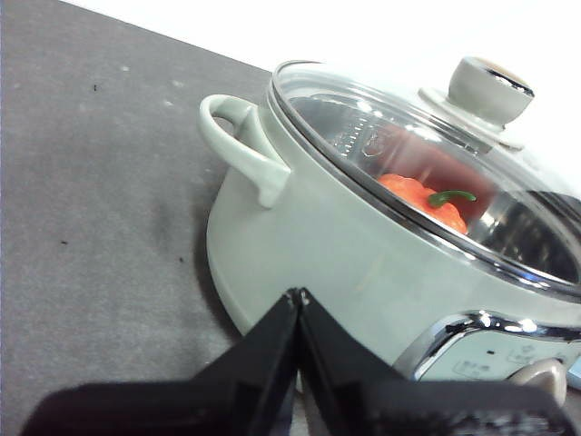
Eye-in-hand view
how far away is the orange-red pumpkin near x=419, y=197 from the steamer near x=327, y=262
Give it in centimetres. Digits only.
12.6
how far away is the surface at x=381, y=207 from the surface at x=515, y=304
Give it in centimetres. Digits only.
7.0
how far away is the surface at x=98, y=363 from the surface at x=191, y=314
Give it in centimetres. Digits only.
6.2
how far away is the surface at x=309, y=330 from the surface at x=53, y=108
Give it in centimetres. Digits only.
38.4
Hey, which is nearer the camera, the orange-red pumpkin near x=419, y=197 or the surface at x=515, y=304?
surface at x=515, y=304
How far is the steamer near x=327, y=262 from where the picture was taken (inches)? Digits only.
7.6
